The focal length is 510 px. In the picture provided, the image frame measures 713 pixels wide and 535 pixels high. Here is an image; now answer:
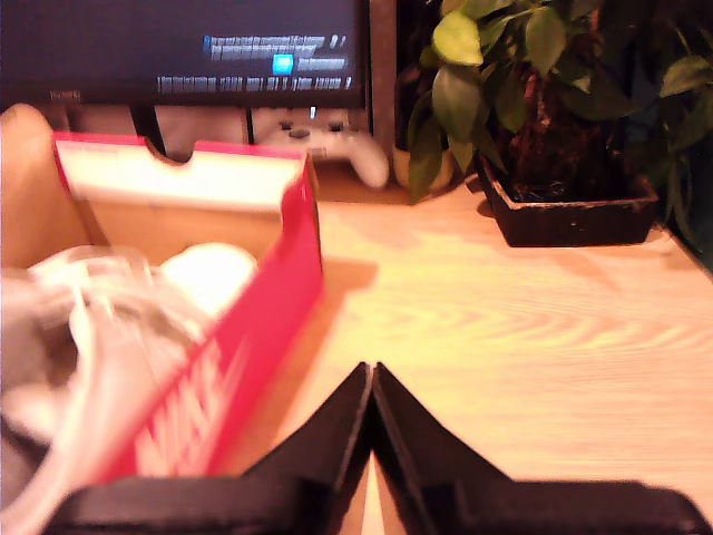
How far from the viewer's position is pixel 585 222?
16.33 inches

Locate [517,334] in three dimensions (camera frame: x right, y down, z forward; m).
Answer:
(0.103, 0.045, 0.340)

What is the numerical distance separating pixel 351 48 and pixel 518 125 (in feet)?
0.49

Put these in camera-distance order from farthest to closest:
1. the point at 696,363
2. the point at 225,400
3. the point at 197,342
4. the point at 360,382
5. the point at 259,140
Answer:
the point at 259,140
the point at 696,363
the point at 225,400
the point at 197,342
the point at 360,382

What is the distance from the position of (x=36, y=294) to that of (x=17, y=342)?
0.073 feet

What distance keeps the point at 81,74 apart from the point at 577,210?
1.457ft

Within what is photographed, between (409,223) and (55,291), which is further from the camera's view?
(409,223)

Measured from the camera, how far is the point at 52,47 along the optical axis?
1.474 feet

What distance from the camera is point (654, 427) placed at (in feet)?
0.89

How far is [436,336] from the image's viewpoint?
1.124ft

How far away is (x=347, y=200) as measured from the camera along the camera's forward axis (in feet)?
1.74

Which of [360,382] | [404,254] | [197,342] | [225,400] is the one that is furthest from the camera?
[404,254]

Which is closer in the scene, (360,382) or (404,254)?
(360,382)

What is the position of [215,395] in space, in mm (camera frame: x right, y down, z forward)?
(-71, 61, 244)

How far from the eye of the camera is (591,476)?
25.0 centimetres

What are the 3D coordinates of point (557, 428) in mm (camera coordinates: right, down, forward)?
(105, 87, 275)

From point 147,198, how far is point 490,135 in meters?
0.28

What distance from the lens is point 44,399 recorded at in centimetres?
22.1

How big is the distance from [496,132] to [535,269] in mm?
135

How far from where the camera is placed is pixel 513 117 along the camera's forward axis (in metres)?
0.41

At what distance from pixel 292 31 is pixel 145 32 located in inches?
5.07

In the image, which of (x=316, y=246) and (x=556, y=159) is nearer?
(x=316, y=246)

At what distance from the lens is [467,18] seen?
0.37 m
